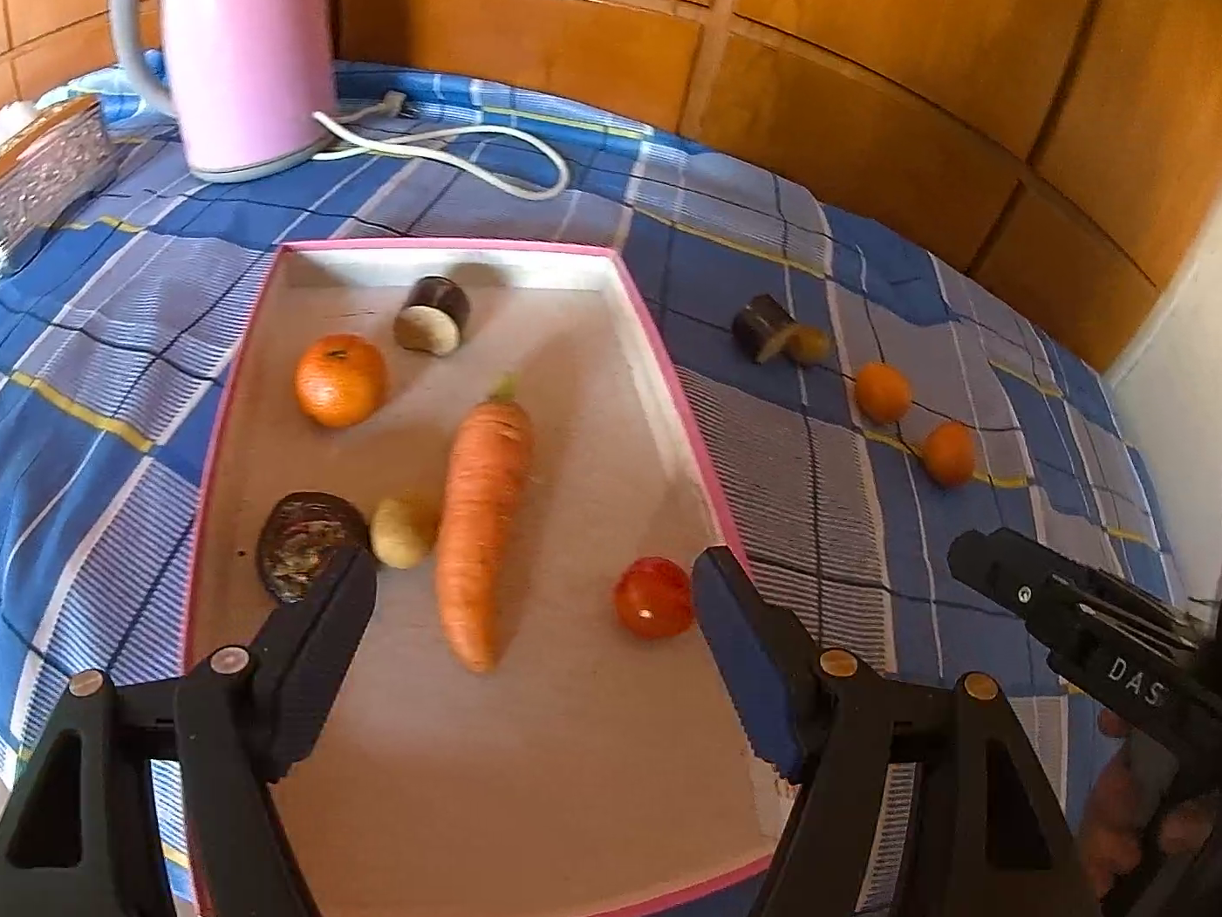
(1) Depth reading at the blue checked cloth near x=83, y=424, in mm? Tell me briefly.
Solution: Measured from the camera, the blue checked cloth near x=83, y=424 is 202 mm away.
(2) What's the grasp width for the carrot near x=490, y=455, in mm? Tell me briefly.
Solution: The carrot near x=490, y=455 is approximately 24 mm in width.
(3) how far away is the tomato near x=655, y=590 from the camera in this shot
In mm, please. Tell me briefly.
Solution: The distance between the lens and the tomato near x=655, y=590 is 173 mm.
